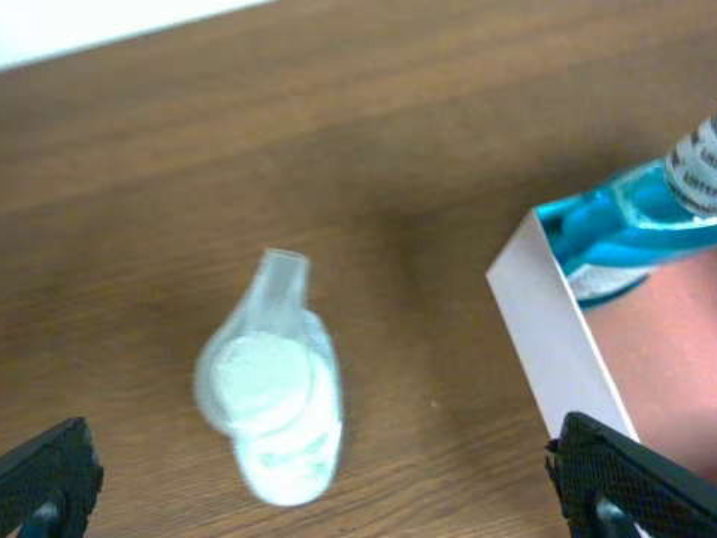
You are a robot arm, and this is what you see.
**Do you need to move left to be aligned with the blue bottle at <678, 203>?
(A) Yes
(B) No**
B

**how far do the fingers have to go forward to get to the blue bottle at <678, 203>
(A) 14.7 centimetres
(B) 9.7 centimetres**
B

